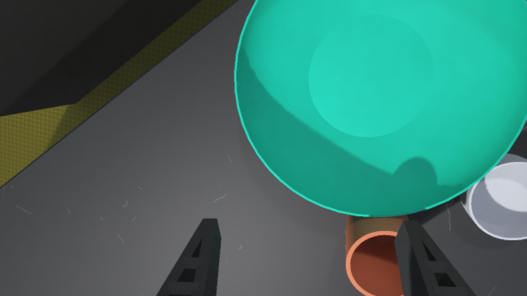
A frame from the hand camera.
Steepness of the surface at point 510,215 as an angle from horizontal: 0 degrees
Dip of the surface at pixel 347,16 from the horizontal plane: 27 degrees
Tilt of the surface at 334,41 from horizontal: 0 degrees
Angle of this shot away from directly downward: 18 degrees
